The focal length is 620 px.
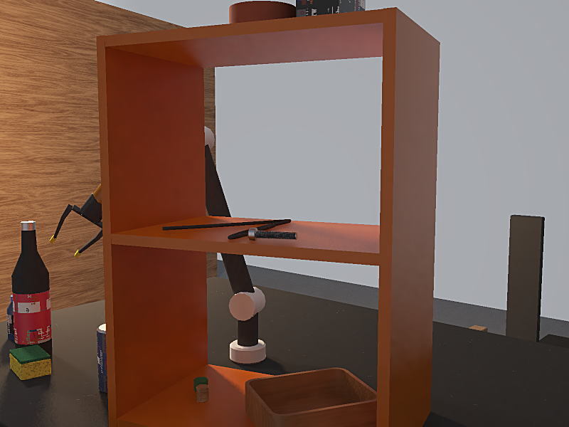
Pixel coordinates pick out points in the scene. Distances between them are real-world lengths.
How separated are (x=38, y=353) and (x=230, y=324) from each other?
1.656 ft

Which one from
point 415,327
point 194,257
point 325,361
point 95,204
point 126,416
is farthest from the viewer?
point 95,204

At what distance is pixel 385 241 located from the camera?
793 mm

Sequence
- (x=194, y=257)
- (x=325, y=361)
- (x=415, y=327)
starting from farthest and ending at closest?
(x=325, y=361)
(x=194, y=257)
(x=415, y=327)

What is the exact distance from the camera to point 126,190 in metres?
1.013

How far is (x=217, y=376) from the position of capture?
47.27 inches

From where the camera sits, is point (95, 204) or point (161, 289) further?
point (95, 204)

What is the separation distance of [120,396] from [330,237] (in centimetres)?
44.2

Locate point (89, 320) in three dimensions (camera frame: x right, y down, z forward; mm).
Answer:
(-521, 287, 1650)

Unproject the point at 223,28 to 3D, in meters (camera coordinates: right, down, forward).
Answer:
(-0.085, -0.259, 0.862)

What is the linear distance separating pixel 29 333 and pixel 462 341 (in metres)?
0.987

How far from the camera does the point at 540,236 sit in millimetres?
2537

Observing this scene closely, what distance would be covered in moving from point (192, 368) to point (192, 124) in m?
0.479

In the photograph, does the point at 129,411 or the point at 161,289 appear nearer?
the point at 129,411

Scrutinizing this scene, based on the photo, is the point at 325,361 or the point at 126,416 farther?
the point at 325,361

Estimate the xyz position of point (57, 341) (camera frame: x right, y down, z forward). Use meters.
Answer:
(-0.544, 0.306, 1.474)

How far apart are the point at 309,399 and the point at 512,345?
1.991ft

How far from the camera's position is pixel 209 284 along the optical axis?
2086 millimetres

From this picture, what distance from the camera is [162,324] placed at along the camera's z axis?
112.0 cm

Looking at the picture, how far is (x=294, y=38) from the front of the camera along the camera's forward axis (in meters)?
0.876

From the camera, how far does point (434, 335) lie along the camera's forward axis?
59.75 inches

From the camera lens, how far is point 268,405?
1.061 meters

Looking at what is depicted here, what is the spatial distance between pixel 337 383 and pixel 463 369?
0.329 meters
